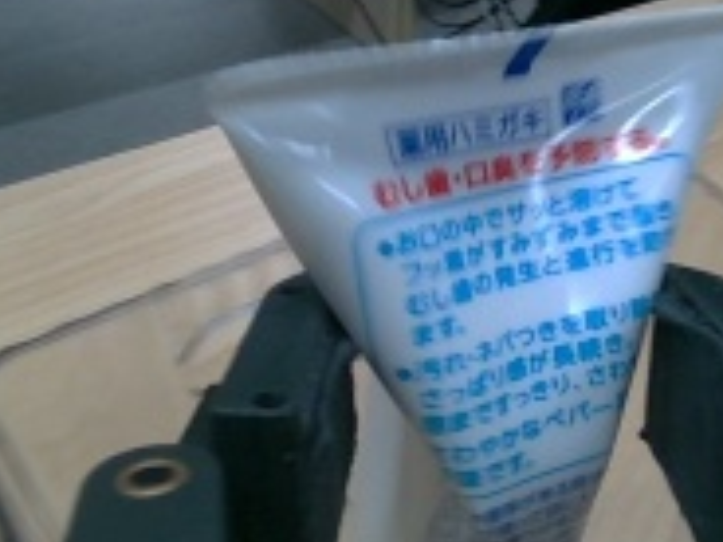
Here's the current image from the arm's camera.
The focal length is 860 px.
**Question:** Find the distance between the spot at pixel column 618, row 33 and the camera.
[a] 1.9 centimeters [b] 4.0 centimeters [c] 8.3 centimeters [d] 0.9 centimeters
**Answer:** c

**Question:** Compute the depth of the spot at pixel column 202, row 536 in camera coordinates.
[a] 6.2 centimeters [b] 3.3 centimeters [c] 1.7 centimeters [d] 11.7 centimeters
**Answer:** a

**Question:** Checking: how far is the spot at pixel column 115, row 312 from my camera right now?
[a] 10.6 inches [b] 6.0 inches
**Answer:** a

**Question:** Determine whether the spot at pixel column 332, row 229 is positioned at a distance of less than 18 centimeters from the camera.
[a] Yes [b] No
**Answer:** a

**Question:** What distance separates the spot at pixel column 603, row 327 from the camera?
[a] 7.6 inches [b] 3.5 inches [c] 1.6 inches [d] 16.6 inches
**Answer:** b

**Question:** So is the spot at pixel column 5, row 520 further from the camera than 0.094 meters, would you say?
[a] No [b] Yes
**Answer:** b

